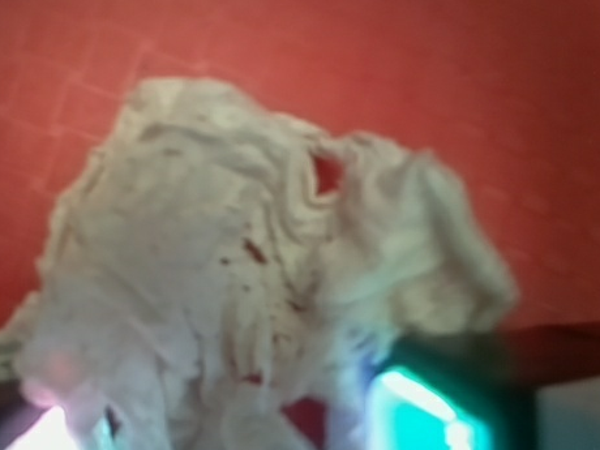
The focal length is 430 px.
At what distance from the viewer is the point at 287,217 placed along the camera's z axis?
0.08 meters

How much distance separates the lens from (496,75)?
11.0 centimetres

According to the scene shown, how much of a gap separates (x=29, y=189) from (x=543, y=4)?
132 millimetres

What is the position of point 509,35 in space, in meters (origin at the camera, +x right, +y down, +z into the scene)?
(0.052, -0.047, 0.111)

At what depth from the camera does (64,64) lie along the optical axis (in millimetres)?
86

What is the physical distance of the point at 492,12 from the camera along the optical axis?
0.11 meters

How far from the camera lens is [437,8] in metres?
0.11

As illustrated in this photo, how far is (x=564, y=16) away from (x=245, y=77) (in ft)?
0.28

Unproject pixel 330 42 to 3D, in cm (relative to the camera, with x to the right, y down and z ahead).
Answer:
(0.7, -4.1, 10.0)

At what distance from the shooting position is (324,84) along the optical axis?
0.10 metres

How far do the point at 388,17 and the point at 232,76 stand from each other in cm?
3.9

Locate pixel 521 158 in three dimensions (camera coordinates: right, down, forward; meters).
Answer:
(0.054, -0.016, 0.111)

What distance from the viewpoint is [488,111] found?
109 millimetres

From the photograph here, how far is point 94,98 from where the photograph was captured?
8.7cm

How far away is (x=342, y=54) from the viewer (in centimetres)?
10.0

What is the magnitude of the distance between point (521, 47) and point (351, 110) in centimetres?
4.8

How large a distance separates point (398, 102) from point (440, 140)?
0.01 m

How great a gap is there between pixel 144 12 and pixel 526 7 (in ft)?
0.31

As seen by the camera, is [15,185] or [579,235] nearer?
[15,185]

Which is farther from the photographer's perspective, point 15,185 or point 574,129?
point 574,129
